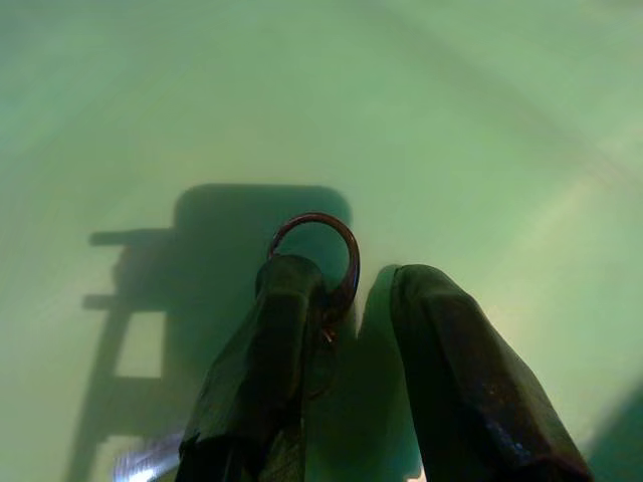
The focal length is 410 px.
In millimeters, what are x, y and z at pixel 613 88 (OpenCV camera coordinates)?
(91, -51, 125)

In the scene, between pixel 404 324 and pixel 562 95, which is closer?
pixel 404 324

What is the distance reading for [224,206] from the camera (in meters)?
0.12

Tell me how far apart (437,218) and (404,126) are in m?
0.03

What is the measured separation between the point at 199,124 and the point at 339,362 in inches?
3.20

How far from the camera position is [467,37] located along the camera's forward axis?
0.417 feet

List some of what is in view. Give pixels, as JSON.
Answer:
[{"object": "small dark metal key ring", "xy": [318, 255]}]

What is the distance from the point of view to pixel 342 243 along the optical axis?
0.11 m

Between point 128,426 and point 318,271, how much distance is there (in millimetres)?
64

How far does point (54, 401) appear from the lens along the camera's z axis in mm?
104

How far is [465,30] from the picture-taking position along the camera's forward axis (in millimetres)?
127

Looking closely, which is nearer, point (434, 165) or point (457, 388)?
point (457, 388)

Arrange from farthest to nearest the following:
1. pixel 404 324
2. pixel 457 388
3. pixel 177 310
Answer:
pixel 177 310
pixel 404 324
pixel 457 388

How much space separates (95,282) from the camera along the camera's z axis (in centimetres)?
11.1

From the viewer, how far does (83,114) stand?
0.393 ft

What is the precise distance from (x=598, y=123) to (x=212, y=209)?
12.2cm

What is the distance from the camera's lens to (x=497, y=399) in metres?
0.06

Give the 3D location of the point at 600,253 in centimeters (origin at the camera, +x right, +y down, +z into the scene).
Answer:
(7.9, 0.1, 11.4)
